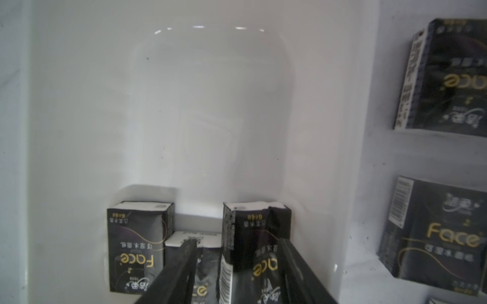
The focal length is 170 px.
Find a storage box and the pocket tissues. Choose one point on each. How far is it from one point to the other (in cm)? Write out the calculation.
Storage box: at (210, 105), depth ≈ 13.8 cm
Pocket tissues: at (137, 237), depth ≈ 12.6 cm
Offset in the image plane ≈ 10.8 cm
Depth offset = 13.8 − 12.6 = 1.2 cm
Total distance = √(offset in the image plane² + depth offset²) = √(10.8² + 1.2²) = 10.9 cm
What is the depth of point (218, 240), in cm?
12.9
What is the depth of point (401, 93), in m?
0.123
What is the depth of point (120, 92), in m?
0.146
